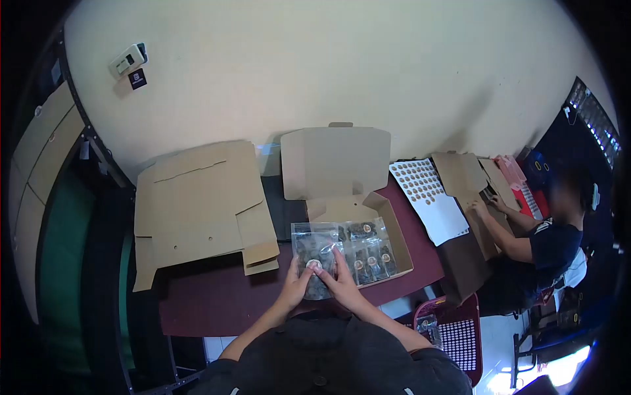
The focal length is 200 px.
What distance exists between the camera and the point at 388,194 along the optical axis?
3.007 feet

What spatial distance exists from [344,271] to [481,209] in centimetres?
84.8

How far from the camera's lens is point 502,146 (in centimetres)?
126.1

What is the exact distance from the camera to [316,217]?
78.9cm

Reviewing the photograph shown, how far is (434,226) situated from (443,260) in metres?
0.168

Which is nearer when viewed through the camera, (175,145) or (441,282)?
(175,145)

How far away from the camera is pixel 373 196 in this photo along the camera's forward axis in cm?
82.4

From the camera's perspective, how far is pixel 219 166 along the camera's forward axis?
612 millimetres

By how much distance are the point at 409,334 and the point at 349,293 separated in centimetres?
17.9

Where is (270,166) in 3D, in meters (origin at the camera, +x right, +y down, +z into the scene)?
(-0.202, -0.143, 0.819)

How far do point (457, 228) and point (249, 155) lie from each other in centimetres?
100.0

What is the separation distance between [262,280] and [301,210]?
1.013 feet

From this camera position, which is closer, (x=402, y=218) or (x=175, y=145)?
(x=175, y=145)

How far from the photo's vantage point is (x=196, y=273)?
0.567 meters

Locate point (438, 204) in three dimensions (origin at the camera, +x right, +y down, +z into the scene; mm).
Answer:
(619, 18, 910)

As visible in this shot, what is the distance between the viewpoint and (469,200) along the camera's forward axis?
39.82 inches

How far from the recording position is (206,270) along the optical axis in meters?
0.579

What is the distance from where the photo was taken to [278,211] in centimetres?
77.7

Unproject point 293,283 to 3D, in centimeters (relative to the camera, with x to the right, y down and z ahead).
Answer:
(-5.3, 17.1, 39.2)

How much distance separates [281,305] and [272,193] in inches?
19.52
